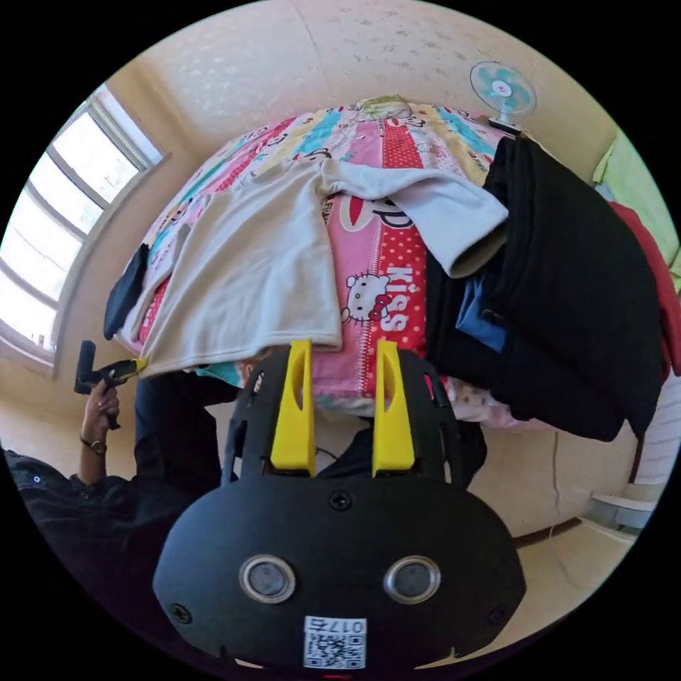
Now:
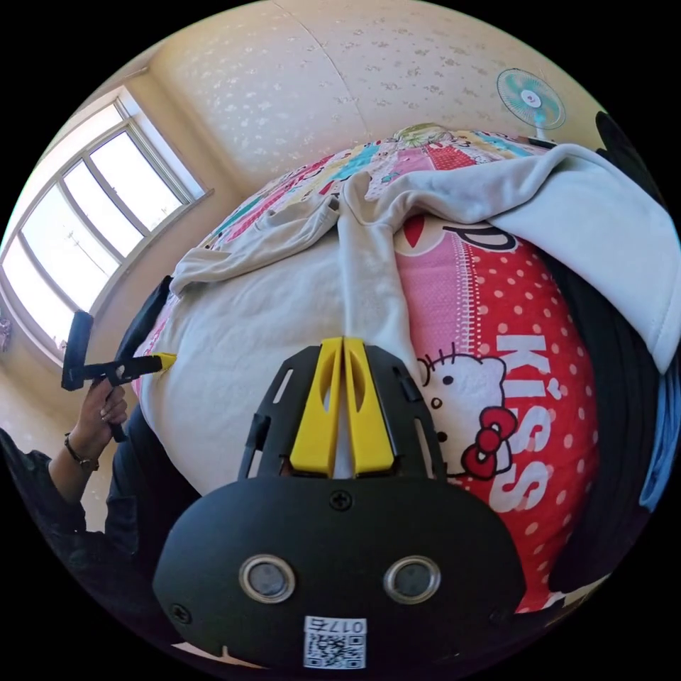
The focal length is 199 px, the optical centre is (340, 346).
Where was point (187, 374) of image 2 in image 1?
[215, 306]
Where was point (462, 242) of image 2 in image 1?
[381, 223]
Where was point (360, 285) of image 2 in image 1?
[323, 247]
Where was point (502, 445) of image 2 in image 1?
[383, 308]
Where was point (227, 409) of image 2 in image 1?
[256, 315]
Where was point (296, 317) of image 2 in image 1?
[289, 264]
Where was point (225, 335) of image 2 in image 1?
[241, 279]
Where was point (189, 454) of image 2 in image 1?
[230, 349]
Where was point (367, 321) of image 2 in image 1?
[327, 265]
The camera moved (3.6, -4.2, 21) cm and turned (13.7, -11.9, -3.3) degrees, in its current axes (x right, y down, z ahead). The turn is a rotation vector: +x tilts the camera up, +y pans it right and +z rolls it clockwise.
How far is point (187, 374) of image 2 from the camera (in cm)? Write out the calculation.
Match in image 1: (215, 306)
Lens distortion: too large to triangulate
Depth ≈ 24.3 cm
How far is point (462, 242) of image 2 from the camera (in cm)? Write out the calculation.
Match in image 1: (381, 223)
Lens distortion: too large to triangulate
Depth ≈ 19.5 cm
